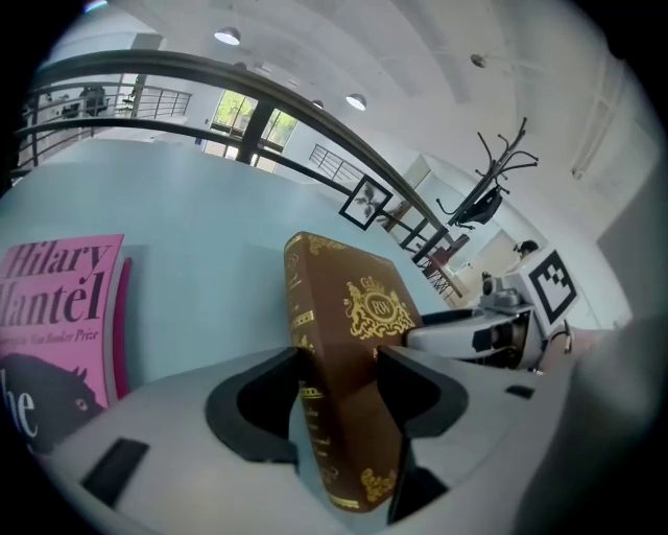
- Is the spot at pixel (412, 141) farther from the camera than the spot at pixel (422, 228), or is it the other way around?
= spot at pixel (412, 141)
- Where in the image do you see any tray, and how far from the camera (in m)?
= Not in frame
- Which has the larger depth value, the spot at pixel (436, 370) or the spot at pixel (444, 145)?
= spot at pixel (444, 145)
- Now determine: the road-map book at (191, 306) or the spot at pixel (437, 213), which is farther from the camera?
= Not found
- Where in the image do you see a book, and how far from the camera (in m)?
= (350, 345), 0.11 m
